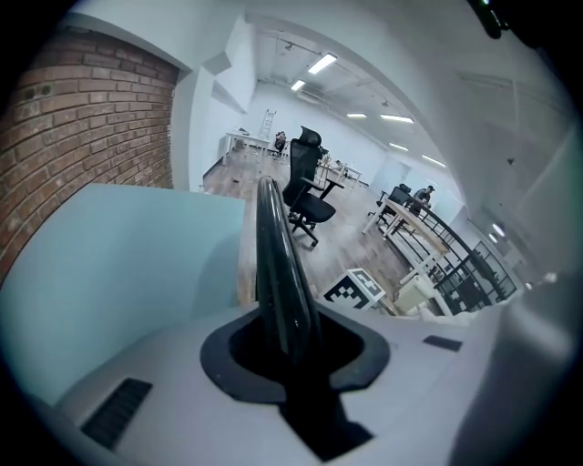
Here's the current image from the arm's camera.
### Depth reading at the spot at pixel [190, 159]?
around 112 centimeters

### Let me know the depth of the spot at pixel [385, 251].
around 224 centimeters

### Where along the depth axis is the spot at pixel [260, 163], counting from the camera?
around 372 centimeters

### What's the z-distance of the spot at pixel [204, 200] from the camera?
around 44 centimeters

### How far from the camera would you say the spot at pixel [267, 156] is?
around 520 centimeters

